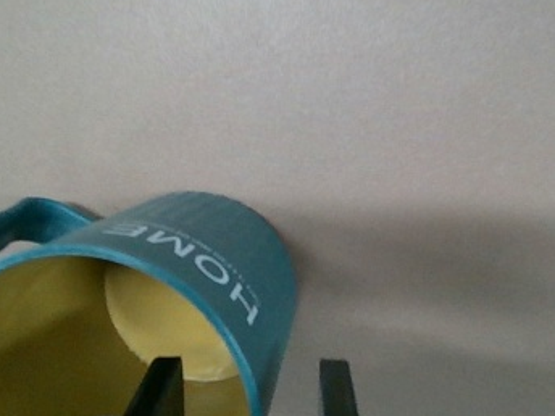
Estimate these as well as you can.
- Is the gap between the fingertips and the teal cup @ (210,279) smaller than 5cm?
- yep
